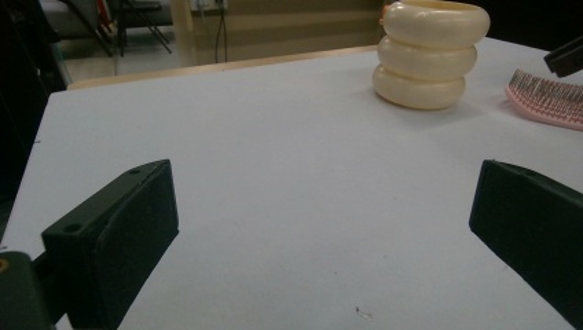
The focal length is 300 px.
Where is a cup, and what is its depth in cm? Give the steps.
Location: (429, 57)
Endpoints: (378, 48), (474, 60)
Apparent span = √((474 - 378)² + (60 - 48)²) = 97 px
Actual span ≈ 9.9 cm
Depth = focal length × actual span / apparent span = 300 × 9.9 / 97 = 30.6 cm
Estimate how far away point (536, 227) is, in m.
0.073
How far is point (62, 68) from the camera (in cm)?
133.5
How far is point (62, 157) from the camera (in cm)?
24.4
